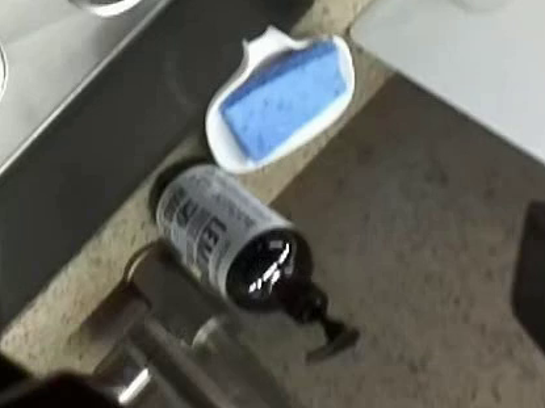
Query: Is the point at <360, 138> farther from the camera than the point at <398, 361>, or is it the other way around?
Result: point at <360, 138>
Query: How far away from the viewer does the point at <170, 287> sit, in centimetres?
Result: 80.0
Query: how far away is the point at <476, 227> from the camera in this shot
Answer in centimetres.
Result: 78.5
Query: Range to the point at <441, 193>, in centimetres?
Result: 81.3
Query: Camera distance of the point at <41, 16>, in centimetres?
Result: 83.2
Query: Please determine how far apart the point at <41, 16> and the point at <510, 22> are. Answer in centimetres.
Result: 39.6
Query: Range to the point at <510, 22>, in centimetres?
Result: 83.9
